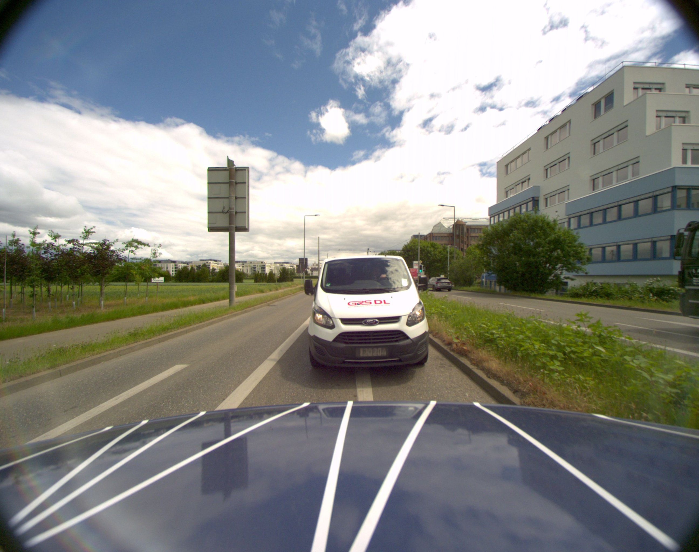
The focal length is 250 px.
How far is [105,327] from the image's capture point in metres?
11.3

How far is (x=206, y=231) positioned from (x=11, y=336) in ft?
25.5

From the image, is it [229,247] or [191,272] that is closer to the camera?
[229,247]

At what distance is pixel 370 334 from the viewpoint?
3.27 metres

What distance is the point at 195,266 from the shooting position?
72.0m

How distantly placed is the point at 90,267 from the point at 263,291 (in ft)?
64.2

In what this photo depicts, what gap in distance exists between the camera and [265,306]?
13574 mm

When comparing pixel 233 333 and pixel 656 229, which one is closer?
pixel 233 333

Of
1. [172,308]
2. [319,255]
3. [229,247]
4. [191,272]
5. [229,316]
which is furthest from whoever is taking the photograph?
[191,272]

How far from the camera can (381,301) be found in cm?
383

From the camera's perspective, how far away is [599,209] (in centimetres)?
2363

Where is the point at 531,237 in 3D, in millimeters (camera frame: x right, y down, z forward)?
(14230, -3280, 19392)

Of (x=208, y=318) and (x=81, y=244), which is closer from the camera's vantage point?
(x=208, y=318)

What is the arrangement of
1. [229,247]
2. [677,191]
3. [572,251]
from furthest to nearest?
[677,191] > [572,251] > [229,247]

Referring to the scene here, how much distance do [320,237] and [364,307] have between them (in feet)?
184

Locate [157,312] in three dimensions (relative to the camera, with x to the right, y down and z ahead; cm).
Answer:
(-1230, 212, 1560)

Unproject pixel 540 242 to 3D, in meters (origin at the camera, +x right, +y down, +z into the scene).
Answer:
(12.01, -2.32, 15.52)

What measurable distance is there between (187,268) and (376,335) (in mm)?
82895

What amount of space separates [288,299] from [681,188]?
30369 mm

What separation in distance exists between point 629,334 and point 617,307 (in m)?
5.90

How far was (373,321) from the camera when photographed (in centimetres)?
339

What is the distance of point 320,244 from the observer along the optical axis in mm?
58377

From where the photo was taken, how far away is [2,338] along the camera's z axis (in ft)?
28.3
